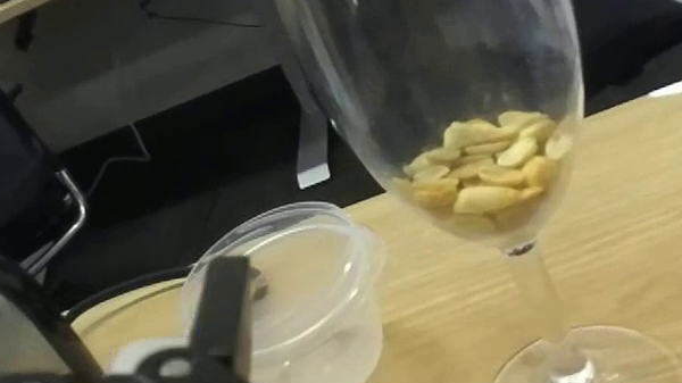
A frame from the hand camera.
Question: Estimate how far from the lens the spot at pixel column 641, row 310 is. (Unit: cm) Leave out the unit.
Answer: 36.1

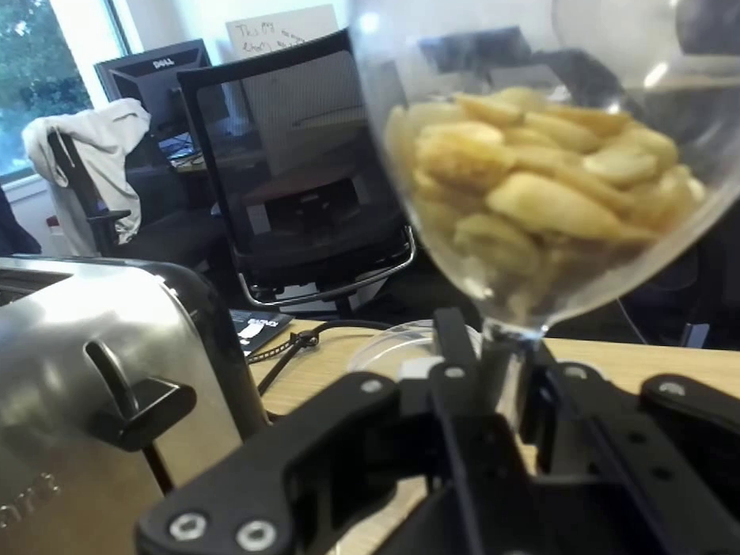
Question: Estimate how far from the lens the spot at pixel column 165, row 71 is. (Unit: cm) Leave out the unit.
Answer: 326.4

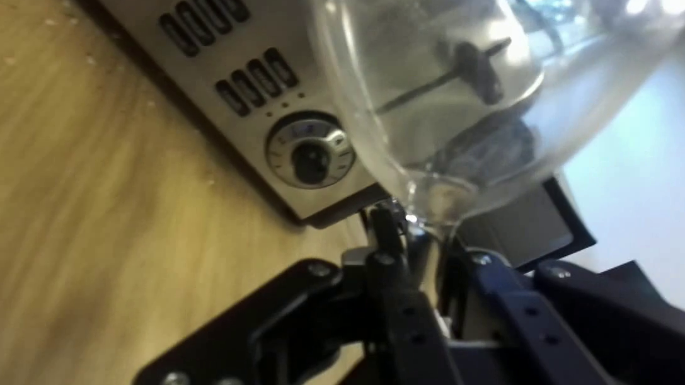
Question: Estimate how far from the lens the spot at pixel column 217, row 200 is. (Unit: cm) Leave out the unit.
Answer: 24.6

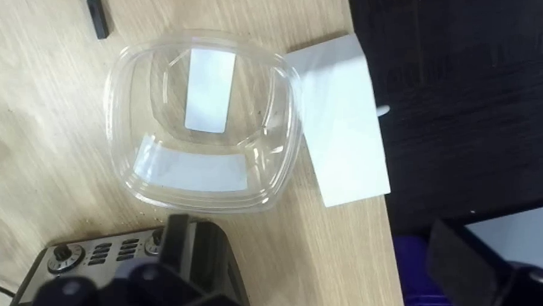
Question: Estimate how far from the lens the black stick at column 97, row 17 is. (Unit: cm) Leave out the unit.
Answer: 45.9

